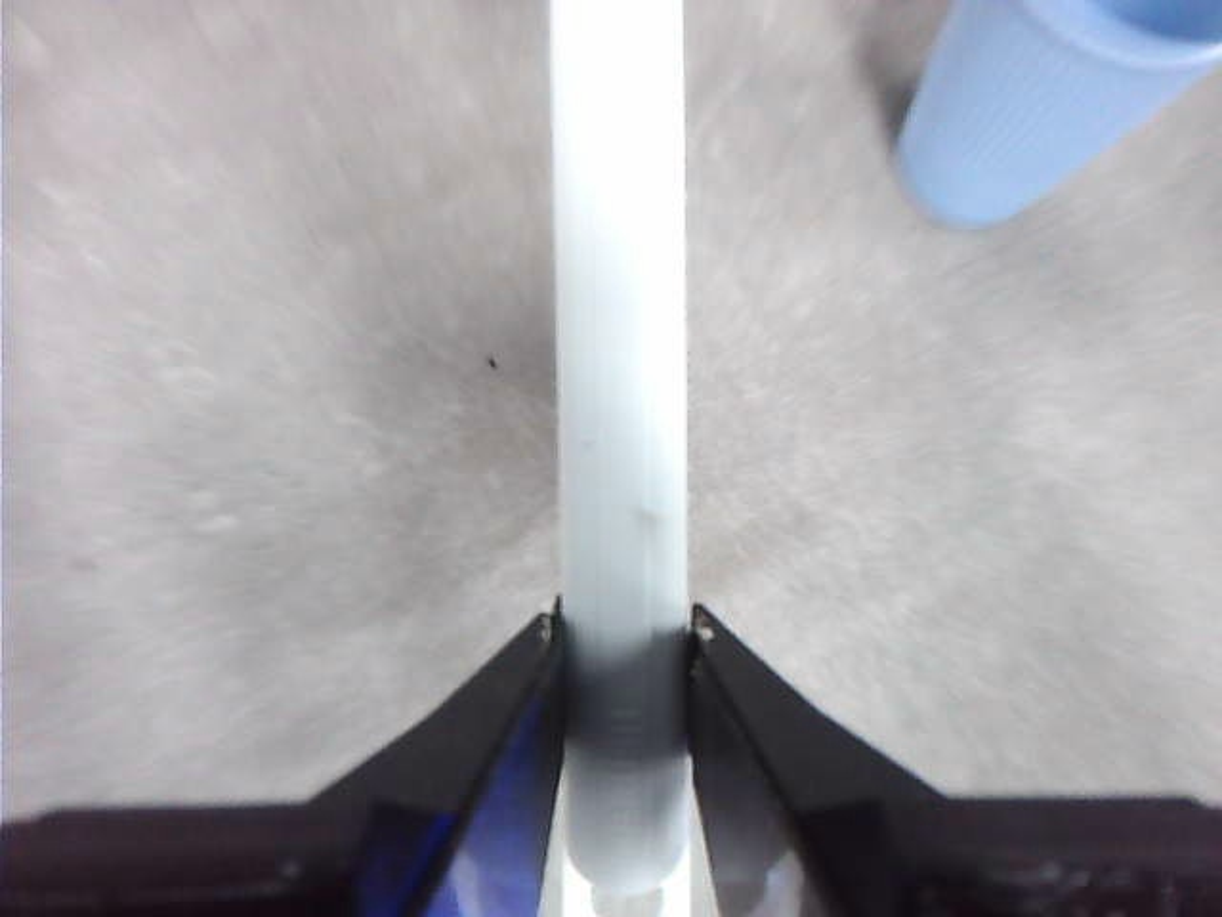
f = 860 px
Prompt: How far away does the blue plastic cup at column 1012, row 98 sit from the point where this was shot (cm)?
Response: About 26.7 cm

